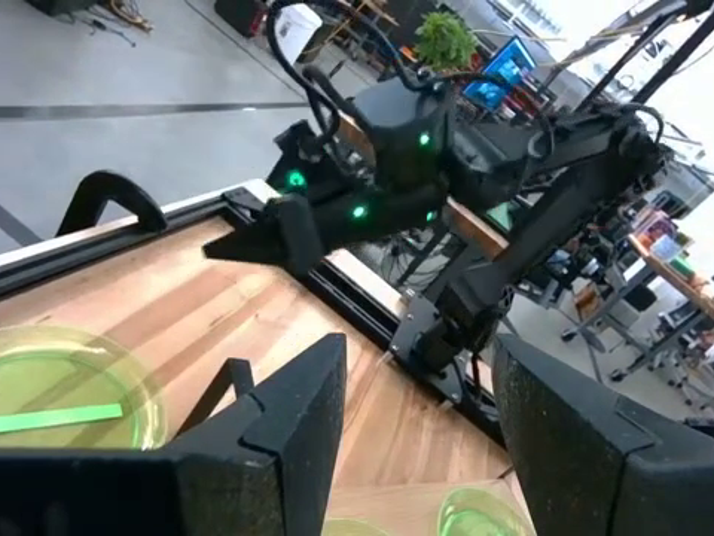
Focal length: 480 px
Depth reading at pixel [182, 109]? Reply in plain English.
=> Around 310.8 centimeters.
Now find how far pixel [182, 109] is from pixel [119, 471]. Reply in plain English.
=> I'd say 341.4 centimeters.
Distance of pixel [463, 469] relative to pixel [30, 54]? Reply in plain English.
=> 297.5 centimeters or so.
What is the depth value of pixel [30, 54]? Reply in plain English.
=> 254.2 centimeters.
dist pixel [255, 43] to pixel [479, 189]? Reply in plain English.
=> Roughly 556.0 centimeters in a straight line.
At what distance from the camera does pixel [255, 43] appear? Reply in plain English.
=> It's roughly 528.2 centimeters from the lens.
